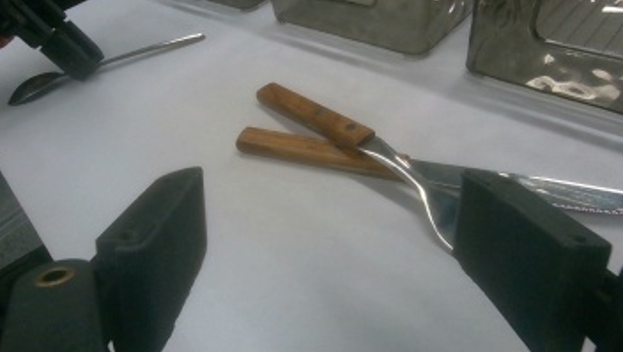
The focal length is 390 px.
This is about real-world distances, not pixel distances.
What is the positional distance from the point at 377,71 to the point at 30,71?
33.7 cm

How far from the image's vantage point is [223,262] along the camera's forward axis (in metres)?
0.179

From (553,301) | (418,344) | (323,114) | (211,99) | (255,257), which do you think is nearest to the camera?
(553,301)

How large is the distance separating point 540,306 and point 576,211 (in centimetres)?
11.9

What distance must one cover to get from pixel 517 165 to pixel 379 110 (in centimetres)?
8.2

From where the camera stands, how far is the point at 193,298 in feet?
0.555

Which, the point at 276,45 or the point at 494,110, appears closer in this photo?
the point at 494,110

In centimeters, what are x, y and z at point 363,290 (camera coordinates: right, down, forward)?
(2.1, 4.7, 15.9)

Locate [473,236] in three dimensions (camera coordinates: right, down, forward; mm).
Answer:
(39, 14, 94)

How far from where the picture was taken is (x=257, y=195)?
204 mm

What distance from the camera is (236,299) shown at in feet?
0.543

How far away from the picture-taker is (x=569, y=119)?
0.204 metres

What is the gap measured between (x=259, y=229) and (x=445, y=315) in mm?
90

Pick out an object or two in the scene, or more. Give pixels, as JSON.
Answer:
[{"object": "serrated knife", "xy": [538, 190]}]

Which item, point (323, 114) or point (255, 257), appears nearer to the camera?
point (255, 257)

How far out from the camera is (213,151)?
234 mm

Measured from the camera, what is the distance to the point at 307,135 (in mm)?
230

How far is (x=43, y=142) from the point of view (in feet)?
0.899
